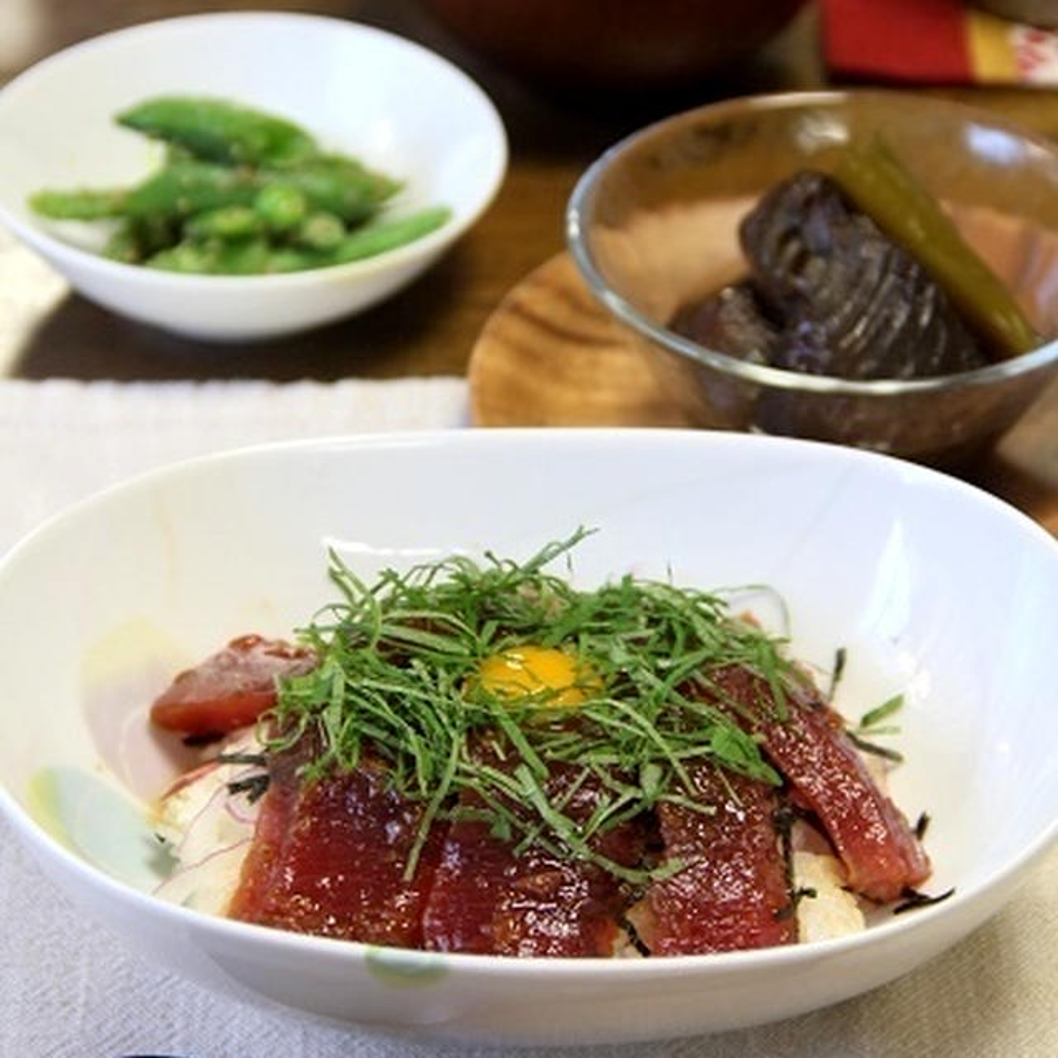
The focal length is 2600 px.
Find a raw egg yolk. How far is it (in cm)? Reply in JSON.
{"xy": [538, 675], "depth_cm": 46.4}
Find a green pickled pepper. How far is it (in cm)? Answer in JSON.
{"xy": [934, 243], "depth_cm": 58.7}
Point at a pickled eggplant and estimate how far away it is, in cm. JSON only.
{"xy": [832, 296], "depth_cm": 57.7}
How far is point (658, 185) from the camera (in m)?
0.624
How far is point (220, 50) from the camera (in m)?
0.715
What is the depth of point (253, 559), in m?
0.513
